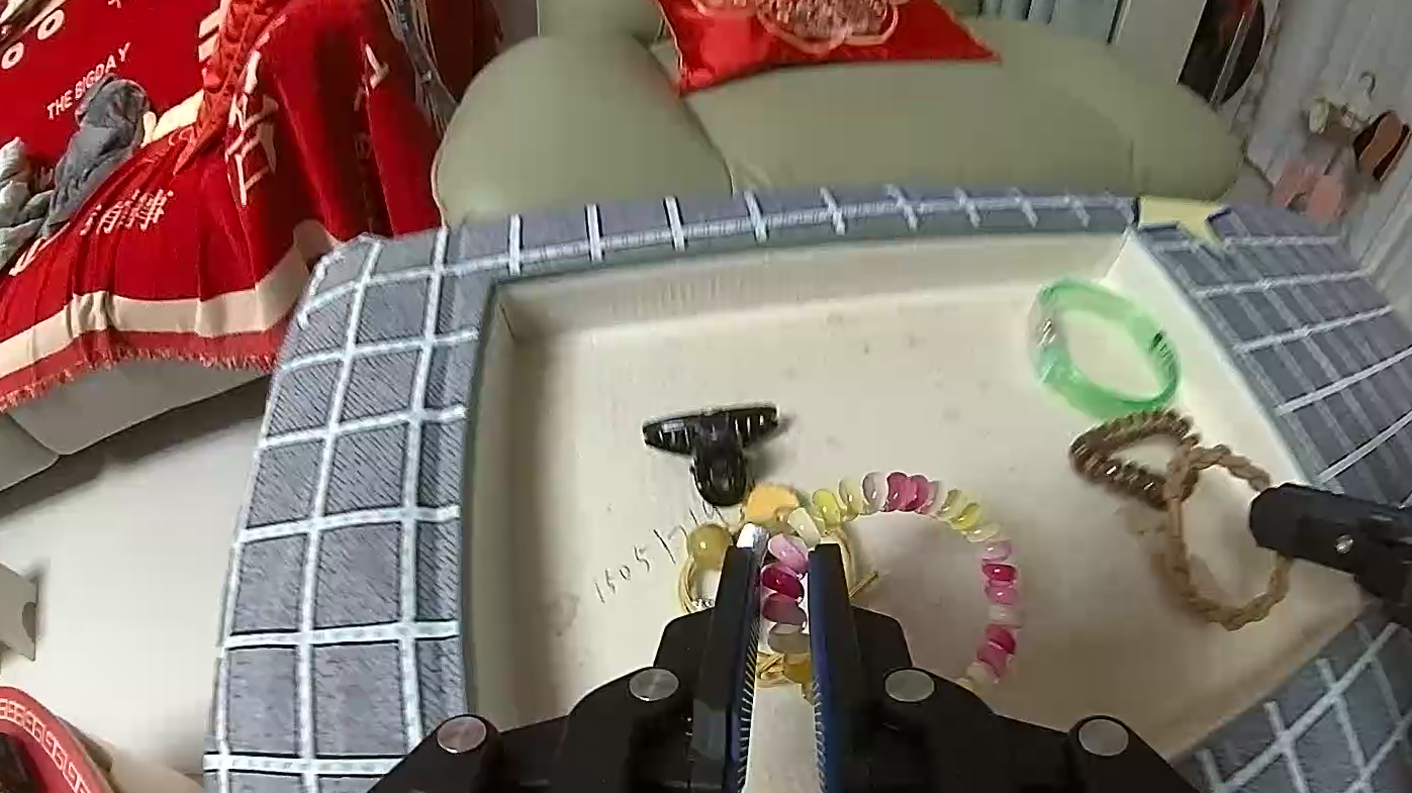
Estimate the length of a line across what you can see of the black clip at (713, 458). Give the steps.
Actual size ≈ 3.0 cm
Opposite edges: (709, 409), (718, 506)
Size in pixels = √((718 - 709)² + (506 - 409)²) = 97 px
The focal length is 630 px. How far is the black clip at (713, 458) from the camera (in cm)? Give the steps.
Depth = focal length · actual size / size in pixels = 630 · 3.0 / 97 = 19.5 cm
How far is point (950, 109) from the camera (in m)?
0.590
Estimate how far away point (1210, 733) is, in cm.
12.5
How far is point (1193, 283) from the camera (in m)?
0.302
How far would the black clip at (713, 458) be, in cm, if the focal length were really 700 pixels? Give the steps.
Depth = focal length · actual size / size in pixels = 700 · 3.0 / 97 = 21.6 cm
